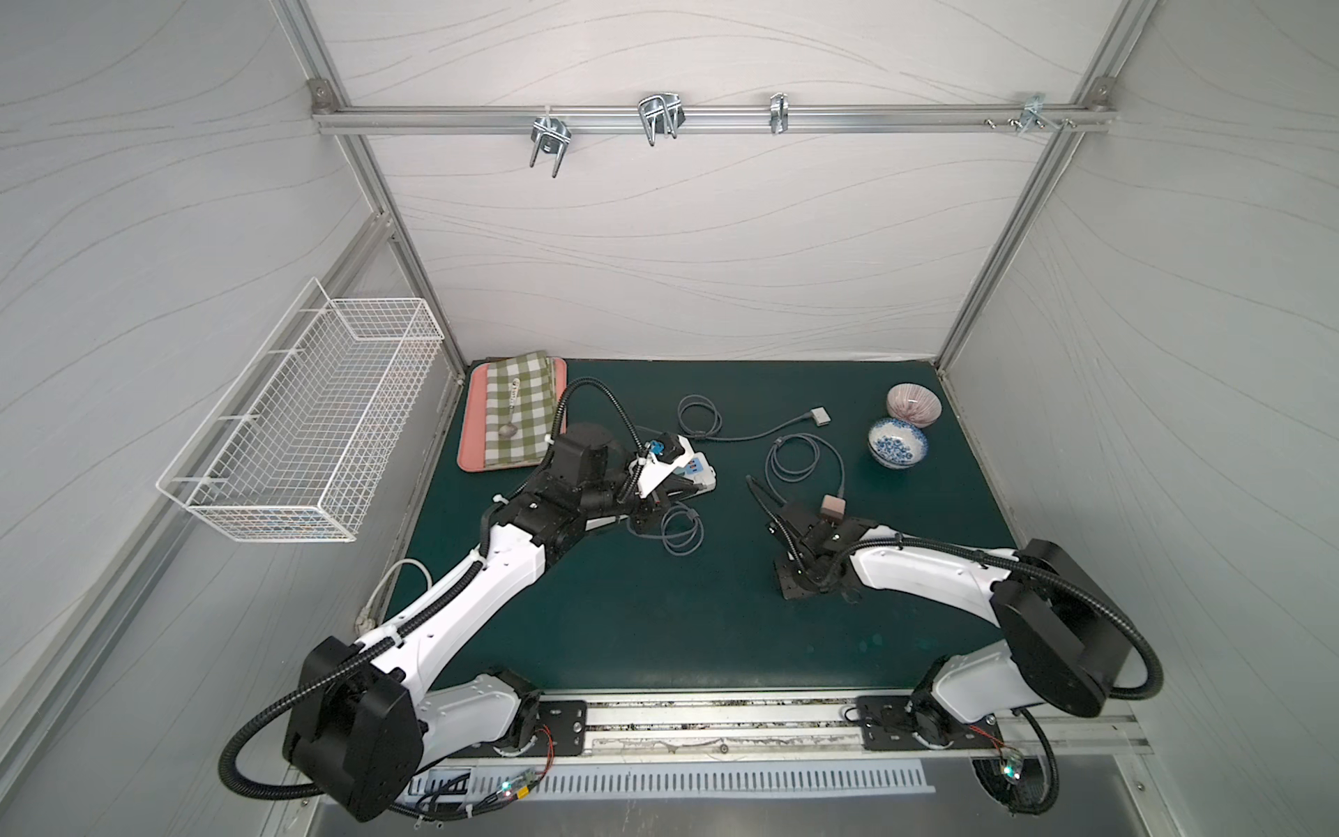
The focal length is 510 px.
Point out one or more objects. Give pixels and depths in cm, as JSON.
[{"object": "grey cable on teal charger", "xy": [699, 416], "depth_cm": 111.7}, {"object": "white colourful power strip", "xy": [699, 470], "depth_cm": 101.5}, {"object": "grey cable on front charger", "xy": [682, 526], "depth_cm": 95.6}, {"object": "silver mp3 player", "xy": [821, 417], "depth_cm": 111.8}, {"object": "metal crossbar", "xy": [330, 113], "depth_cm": 77.8}, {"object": "grey cable on rear charger", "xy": [810, 439], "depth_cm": 110.1}]
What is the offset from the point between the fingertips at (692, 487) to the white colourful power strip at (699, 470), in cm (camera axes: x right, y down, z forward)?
1.7, 0.5, 25.9
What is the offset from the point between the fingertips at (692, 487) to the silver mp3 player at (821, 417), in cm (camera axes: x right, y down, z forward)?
28.9, -9.9, 36.2
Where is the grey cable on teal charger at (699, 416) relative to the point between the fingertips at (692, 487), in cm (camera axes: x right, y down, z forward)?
2.2, -10.1, 36.1
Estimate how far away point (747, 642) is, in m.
0.840
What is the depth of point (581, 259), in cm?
108.0
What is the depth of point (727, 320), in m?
1.197
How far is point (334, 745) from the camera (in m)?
0.413
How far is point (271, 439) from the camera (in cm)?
65.9
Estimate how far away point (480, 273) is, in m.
1.071
